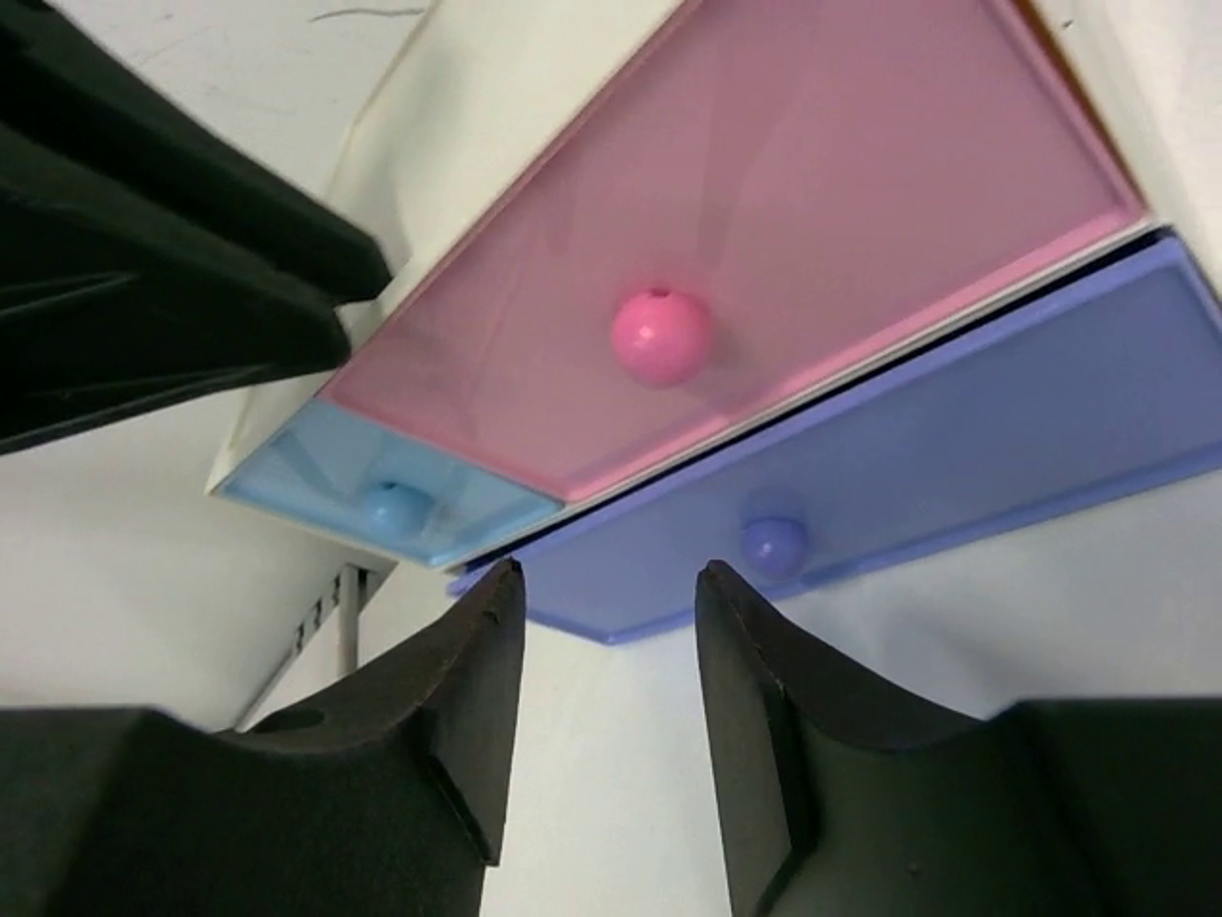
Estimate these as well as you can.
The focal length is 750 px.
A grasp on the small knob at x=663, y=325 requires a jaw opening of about 1.9 cm.
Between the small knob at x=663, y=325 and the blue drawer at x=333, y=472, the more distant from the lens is the blue drawer.
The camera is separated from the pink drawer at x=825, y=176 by 11.5 cm.
